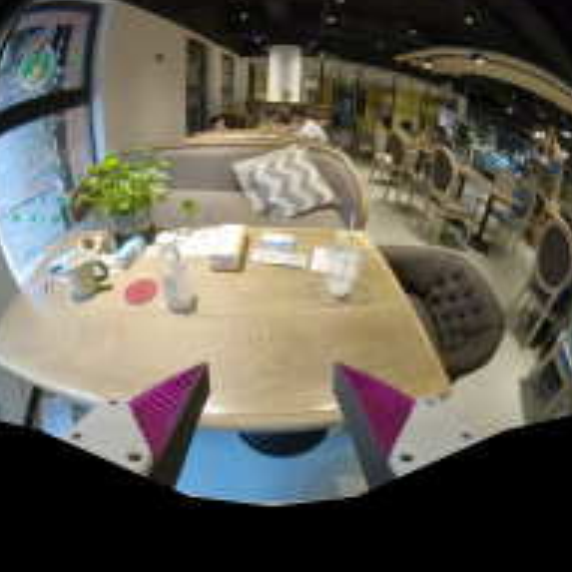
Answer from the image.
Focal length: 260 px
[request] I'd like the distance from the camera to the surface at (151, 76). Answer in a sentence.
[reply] In camera coordinates, the surface at (151, 76) has a depth of 177.5 cm.
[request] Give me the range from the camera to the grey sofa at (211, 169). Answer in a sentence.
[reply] The distance between the camera and the grey sofa at (211, 169) comes out to 153.0 cm.
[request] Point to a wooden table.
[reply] (223, 339)
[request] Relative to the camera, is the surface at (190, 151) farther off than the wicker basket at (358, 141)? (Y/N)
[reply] I don't see any wicker basket in this image.
